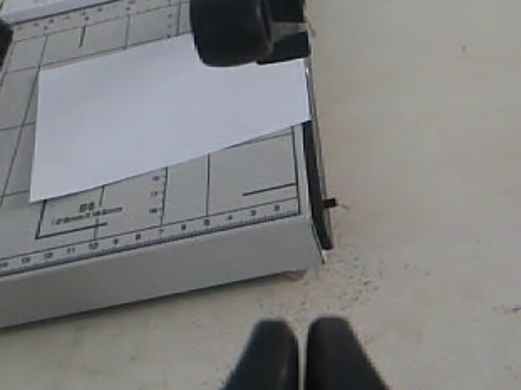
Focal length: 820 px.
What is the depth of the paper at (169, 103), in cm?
40.7
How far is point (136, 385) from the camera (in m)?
0.339
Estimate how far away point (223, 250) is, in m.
0.341
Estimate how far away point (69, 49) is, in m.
0.461
